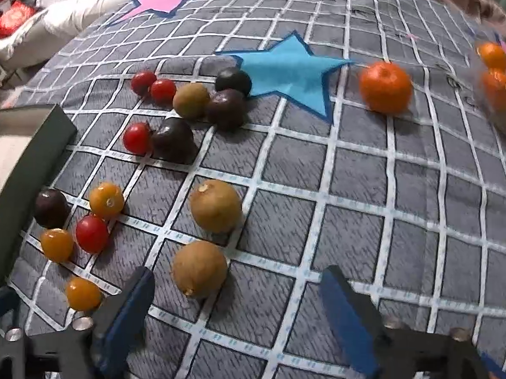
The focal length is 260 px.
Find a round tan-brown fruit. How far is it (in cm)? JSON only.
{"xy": [215, 202], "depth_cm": 12.3}
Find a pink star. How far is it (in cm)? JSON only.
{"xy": [166, 2], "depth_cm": 32.7}
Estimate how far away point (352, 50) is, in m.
0.197
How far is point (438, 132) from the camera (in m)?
0.145
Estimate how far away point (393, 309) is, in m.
0.106
